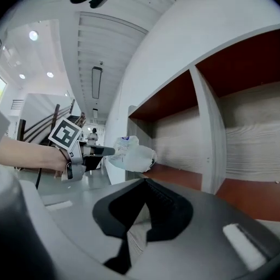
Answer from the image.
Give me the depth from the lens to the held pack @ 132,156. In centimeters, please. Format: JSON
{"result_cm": 25.7}
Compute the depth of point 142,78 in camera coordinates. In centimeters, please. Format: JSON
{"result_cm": 62.8}
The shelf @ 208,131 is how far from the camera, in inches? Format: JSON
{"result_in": 3.1}
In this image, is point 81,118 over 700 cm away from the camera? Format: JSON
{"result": false}
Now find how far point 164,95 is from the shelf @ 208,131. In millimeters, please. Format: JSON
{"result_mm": 154}
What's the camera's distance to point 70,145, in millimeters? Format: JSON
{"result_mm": 172}
